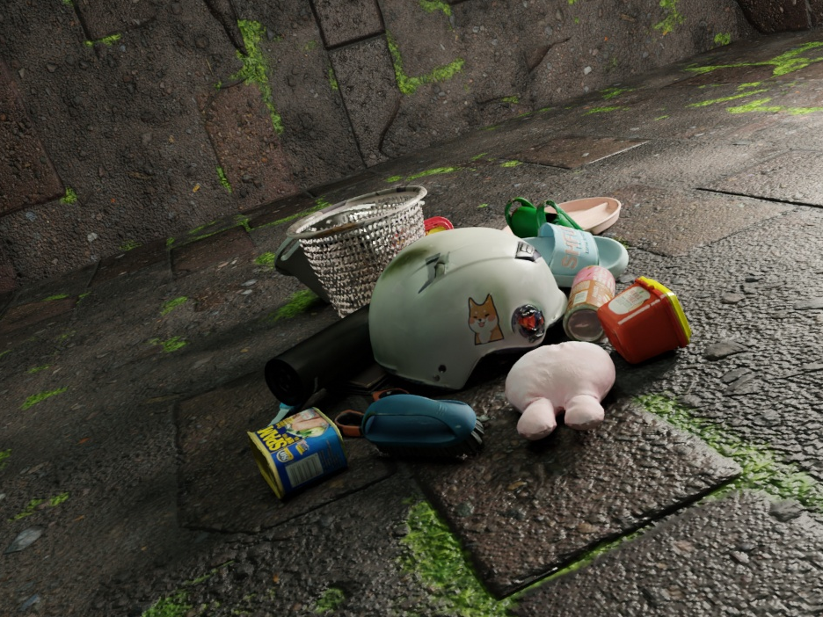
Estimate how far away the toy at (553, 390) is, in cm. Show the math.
Edges: (505, 383), (614, 383)
Real span ≈ 11.5 cm
Span in the image = 614 − 505 = 109 px
Focal length ≈ 810 px
Distance = focal length × real span ÷ span in the image = 810 × 11.5 ÷ 109 = 85.5 cm
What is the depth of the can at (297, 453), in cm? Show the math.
Edges: (259, 470), (341, 435)
Real span ≈ 9.9 cm
Span in the image = √((341 − 259)² + (470 − 435)²) = 89 px
Distance = focal length × real span ÷ span in the image = 810 × 9.9 ÷ 89 = 90.1 cm
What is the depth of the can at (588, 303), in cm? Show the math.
Edges: (600, 265), (581, 341)
Real span ≈ 10.1 cm
Span in the image = √((600 − 581)² + (341 − 265)²) = 78 px
Distance = focal length × real span ÷ span in the image = 810 × 10.1 ÷ 78 = 104.9 cm
